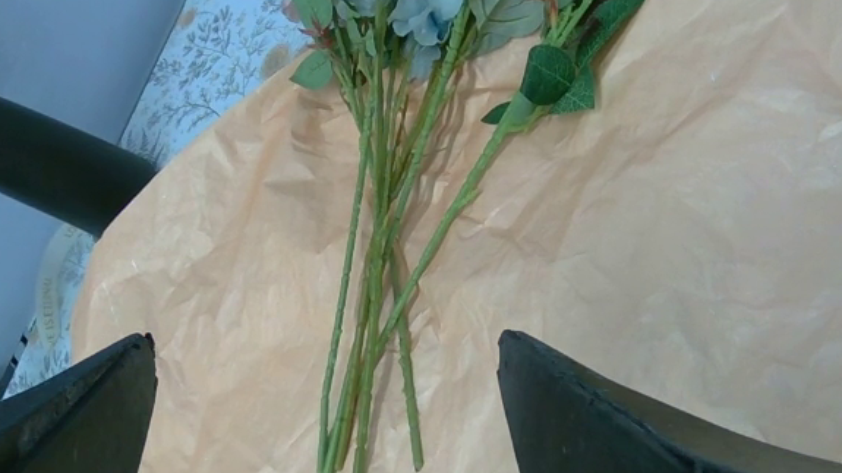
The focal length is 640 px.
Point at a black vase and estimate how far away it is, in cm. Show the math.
Position in the image: (32, 157)
Opposite edges: (10, 197), (45, 116)
Apparent size = sqrt((45 - 10)^2 + (197 - 116)^2) = 88 px
Real size ≈ 8.2 cm
Depth = focal length * real size / apparent size = 640 * 8.2 / 88 = 59.6 cm
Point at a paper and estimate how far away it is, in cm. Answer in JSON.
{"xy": [700, 230], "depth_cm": 26.8}
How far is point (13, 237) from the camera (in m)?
0.816
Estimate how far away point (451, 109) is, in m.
0.407
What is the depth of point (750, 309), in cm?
24.9
